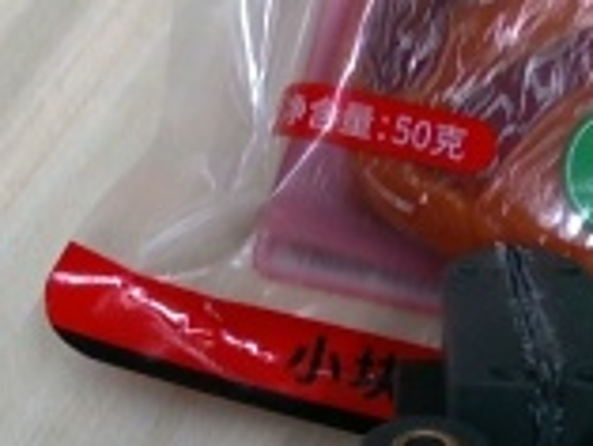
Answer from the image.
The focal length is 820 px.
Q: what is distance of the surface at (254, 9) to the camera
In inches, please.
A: That's 5.5 in.
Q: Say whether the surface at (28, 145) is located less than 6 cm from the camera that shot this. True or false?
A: false
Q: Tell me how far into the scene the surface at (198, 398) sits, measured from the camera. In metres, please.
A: Roughly 0.118 m.
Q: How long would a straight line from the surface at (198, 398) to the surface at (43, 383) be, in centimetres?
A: I get 2.2 cm.
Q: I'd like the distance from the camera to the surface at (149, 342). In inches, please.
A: The depth is 4.5 in.
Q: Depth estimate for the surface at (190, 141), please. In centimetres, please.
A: About 13.4 cm from the camera.
